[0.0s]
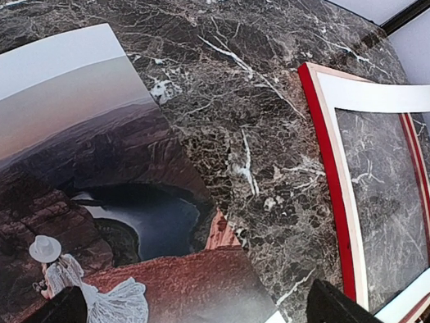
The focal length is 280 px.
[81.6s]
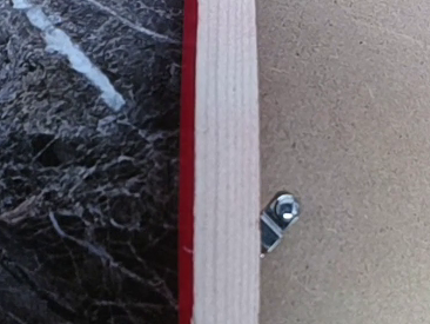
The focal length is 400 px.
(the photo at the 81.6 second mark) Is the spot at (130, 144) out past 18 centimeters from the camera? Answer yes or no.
No
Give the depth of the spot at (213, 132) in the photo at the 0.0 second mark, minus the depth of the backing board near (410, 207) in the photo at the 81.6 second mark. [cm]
16.5
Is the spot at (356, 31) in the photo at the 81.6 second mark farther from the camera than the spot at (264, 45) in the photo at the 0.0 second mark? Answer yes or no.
No
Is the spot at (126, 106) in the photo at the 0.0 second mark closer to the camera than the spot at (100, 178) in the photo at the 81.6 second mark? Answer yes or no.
No
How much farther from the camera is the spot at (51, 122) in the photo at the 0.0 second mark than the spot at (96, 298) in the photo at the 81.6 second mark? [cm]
10.7
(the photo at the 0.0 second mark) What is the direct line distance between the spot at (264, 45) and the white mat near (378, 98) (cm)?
26.9
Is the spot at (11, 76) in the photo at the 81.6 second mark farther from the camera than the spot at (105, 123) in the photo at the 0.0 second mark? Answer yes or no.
No
